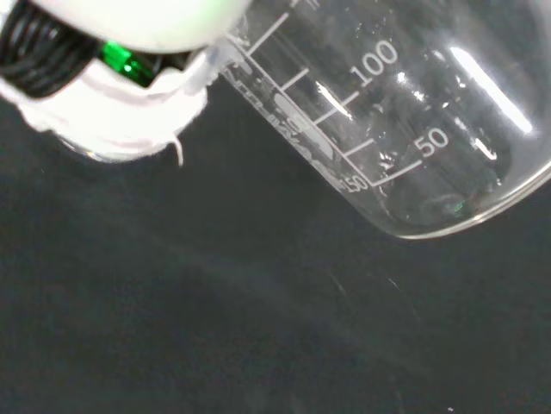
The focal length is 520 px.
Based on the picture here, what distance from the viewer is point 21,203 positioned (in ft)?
0.774

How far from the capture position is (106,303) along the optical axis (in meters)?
0.239

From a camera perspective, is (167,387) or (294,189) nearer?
(167,387)

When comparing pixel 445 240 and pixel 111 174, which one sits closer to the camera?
pixel 111 174

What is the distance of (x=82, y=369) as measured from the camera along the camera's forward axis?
228 millimetres

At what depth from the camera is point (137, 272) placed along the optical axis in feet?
0.811

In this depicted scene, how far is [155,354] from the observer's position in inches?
9.48

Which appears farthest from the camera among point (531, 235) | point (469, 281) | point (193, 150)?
point (531, 235)

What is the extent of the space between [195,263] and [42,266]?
6.8 cm

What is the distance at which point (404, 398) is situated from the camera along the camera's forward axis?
281mm

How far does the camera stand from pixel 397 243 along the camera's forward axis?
12.01 inches

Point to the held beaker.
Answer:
(405, 130)

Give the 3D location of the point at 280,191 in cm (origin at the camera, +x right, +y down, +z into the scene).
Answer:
(0.1, -0.9, 28.5)

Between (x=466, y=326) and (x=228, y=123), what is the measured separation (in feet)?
0.588

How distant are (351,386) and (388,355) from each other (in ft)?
0.092

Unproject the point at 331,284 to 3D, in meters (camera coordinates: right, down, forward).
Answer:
(0.029, 0.041, 0.283)

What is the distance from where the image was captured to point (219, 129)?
0.921 feet
